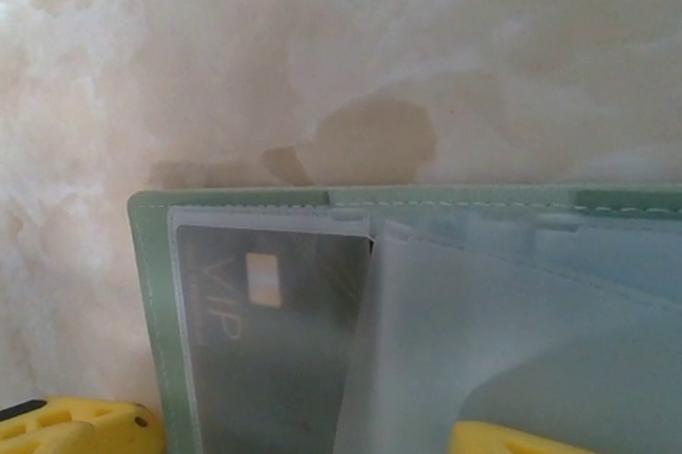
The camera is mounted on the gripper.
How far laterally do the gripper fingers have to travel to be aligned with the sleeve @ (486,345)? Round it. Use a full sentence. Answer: The left-right offset of the sleeve @ (486,345) with respect to the end effector is 3 cm right.
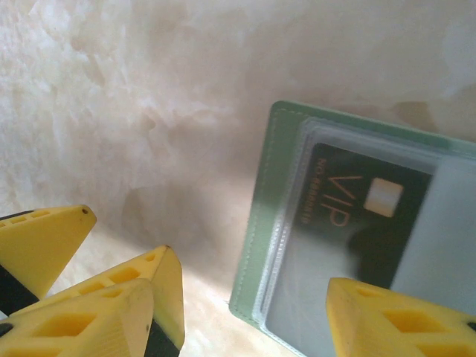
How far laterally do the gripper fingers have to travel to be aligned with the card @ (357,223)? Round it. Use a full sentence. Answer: The left-right offset of the card @ (357,223) with respect to the end effector is 4 cm right.
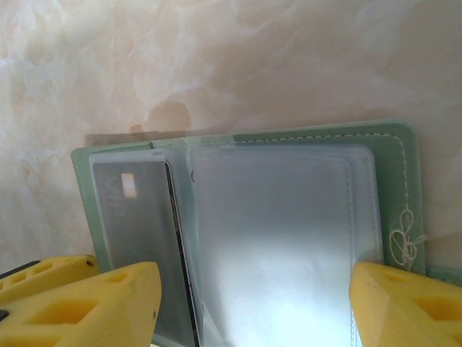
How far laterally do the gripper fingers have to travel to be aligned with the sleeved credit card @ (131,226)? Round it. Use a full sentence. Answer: The left-right offset of the sleeved credit card @ (131,226) with respect to the end effector is 6 cm left.
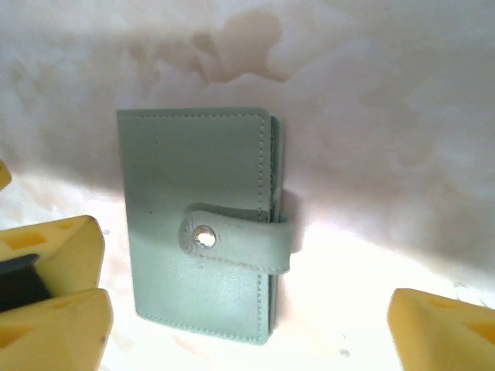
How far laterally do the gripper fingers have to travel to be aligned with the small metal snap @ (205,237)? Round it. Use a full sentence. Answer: The left-right offset of the small metal snap @ (205,237) with respect to the end effector is 2 cm left.
